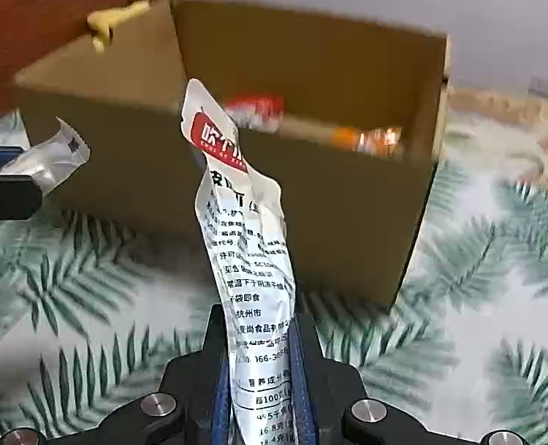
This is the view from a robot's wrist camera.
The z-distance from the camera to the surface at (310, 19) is 42 centimetres.
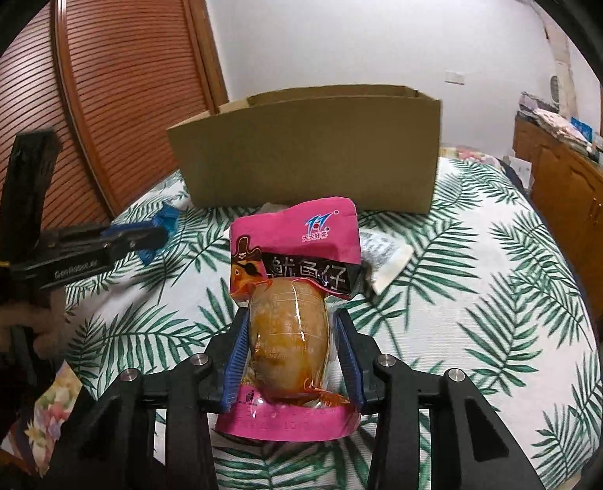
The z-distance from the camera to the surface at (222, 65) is 167 centimetres.
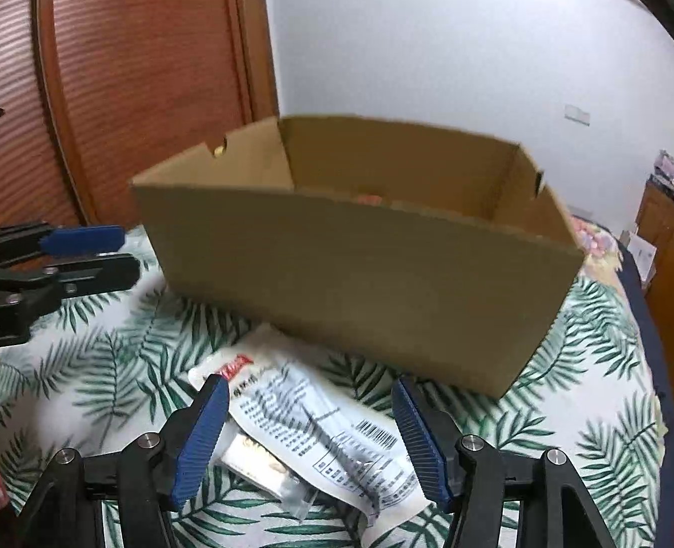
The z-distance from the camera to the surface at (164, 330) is 24 centimetres.
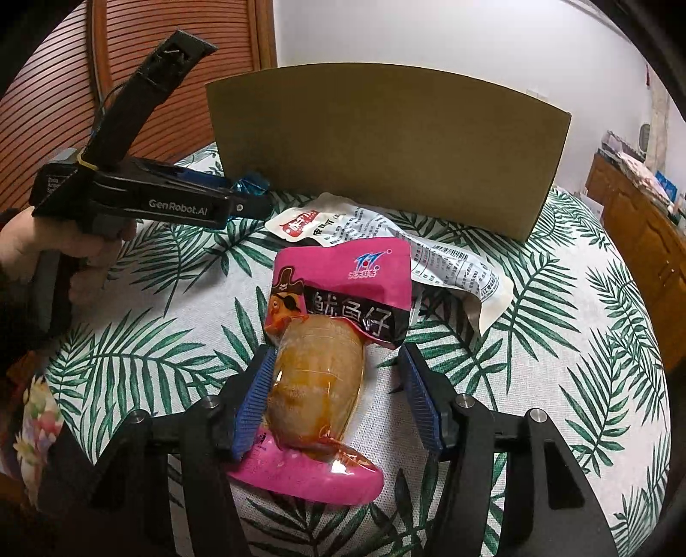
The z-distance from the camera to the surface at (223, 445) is 6 centimetres.
